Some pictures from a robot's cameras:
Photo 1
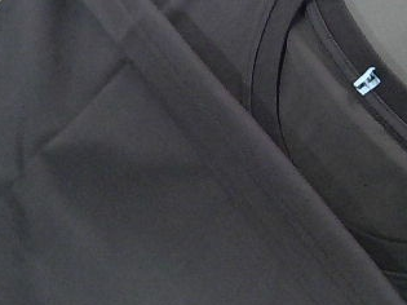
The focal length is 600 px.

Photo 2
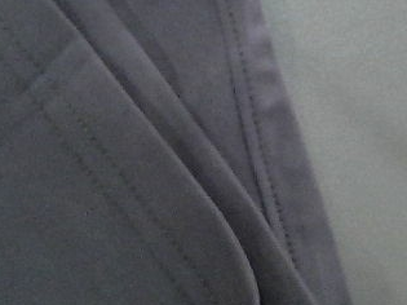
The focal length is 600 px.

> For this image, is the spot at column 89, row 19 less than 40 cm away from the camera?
yes
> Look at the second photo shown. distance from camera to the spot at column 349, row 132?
approx. 15.6 cm
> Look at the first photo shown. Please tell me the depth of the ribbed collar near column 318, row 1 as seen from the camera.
approx. 33.7 cm
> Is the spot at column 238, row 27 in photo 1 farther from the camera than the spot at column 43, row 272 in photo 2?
yes
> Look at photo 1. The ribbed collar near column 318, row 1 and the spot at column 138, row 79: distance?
approx. 12.8 cm
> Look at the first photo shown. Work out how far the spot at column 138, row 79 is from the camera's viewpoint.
approx. 39.4 cm
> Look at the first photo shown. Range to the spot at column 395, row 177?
approx. 31.8 cm
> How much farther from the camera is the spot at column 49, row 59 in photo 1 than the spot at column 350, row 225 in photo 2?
27.4 cm
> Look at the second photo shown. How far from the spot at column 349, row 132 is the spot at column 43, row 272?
approx. 8.7 cm
